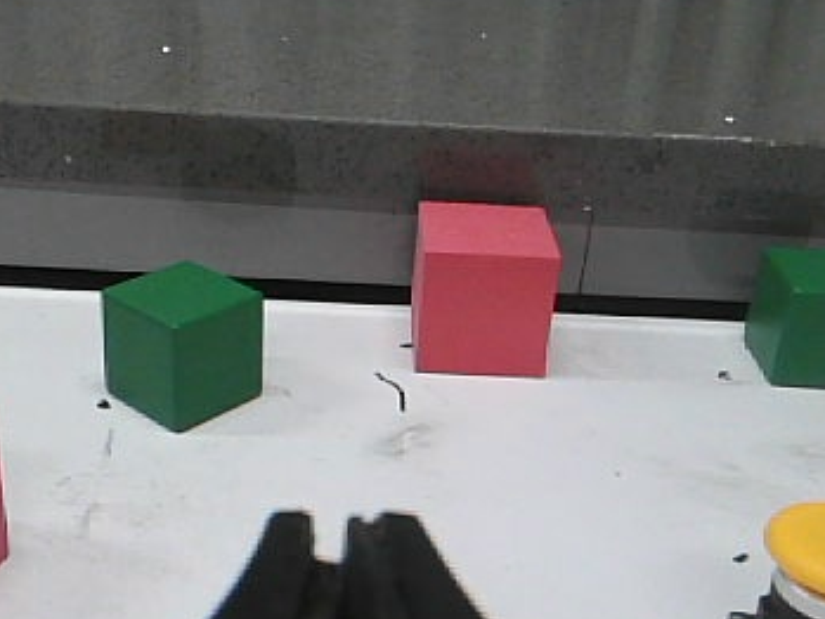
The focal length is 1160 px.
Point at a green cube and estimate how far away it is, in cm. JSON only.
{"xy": [183, 327], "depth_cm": 44.6}
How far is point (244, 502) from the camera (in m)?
0.43
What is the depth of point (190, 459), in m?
0.45
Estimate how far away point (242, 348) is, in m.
0.47
